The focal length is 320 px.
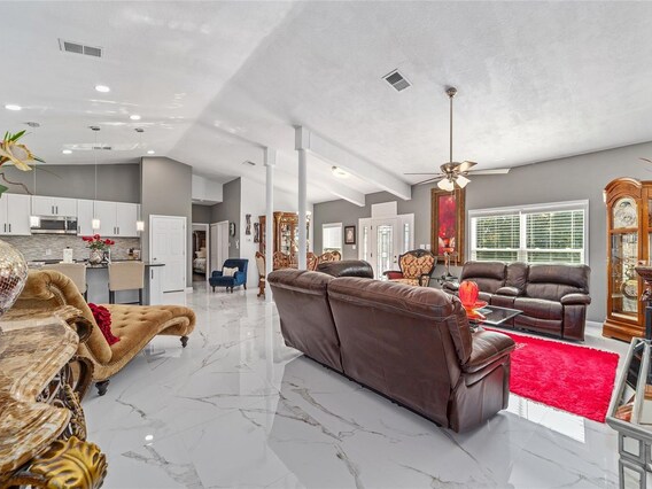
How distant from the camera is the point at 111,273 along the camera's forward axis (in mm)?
5565

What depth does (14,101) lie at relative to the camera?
4.15m

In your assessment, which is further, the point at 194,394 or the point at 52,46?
the point at 52,46

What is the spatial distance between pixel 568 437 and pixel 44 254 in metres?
8.81

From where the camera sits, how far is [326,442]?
197 centimetres

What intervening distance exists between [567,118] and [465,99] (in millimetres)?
1370

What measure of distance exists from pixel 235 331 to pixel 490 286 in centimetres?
401

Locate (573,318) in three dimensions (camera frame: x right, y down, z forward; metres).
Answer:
(3.06, 0.91, 3.84)

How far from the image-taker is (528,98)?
3.70 m

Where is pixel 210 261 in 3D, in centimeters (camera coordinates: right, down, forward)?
(-373, 54, 1070)

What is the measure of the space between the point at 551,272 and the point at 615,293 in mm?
757

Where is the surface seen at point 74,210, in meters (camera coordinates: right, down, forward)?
(-5.23, -0.71, 6.97)

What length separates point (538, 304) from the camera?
13.6 feet

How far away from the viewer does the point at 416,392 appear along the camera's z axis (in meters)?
2.11

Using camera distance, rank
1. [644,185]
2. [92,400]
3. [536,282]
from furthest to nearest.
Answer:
[536,282] → [644,185] → [92,400]

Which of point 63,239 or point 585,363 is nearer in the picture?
point 585,363

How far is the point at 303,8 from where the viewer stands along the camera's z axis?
9.93 ft

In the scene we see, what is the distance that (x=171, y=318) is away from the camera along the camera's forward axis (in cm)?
350

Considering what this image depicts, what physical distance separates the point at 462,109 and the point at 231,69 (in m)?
2.99

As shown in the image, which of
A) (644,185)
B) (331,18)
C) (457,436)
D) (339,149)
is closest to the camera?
(457,436)

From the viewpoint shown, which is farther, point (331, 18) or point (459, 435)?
point (331, 18)

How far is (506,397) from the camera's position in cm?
228

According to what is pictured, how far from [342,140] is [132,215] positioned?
5327mm
